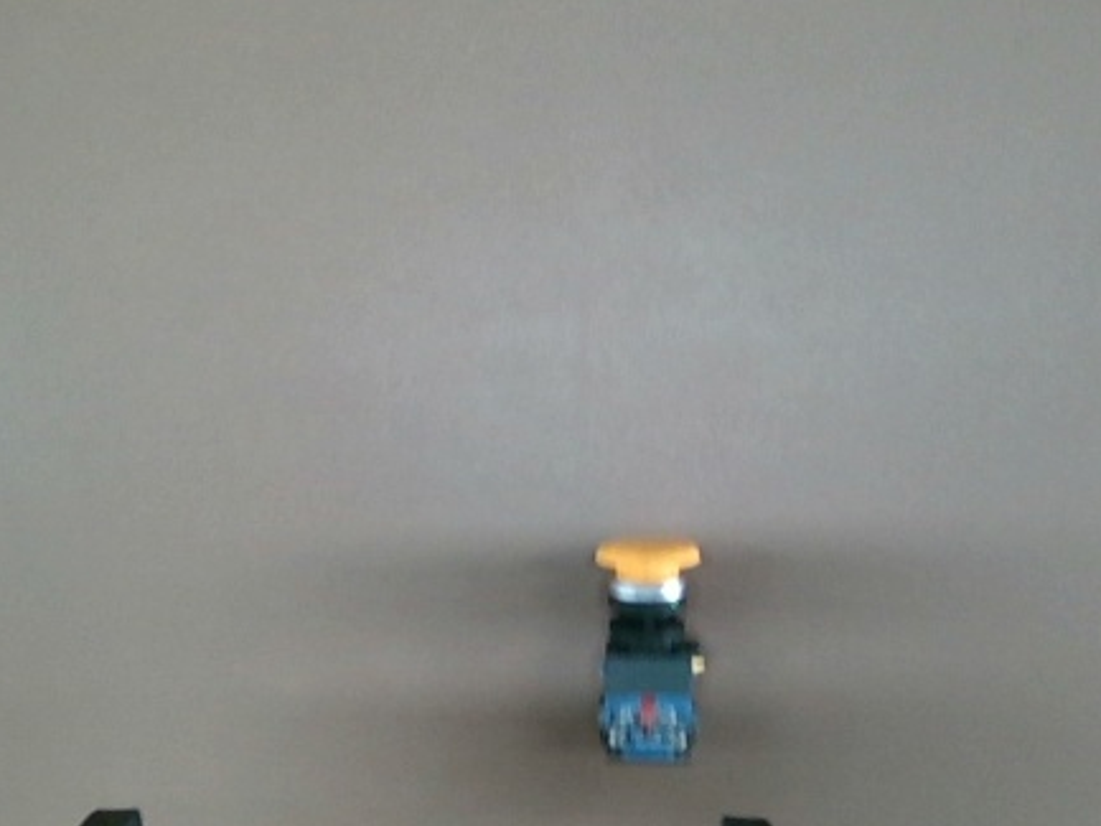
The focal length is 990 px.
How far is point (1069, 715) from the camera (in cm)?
36.6
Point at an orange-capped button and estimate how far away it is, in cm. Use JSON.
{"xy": [649, 644], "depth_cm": 36.1}
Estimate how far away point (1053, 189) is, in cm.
35.6
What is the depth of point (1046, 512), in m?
0.363
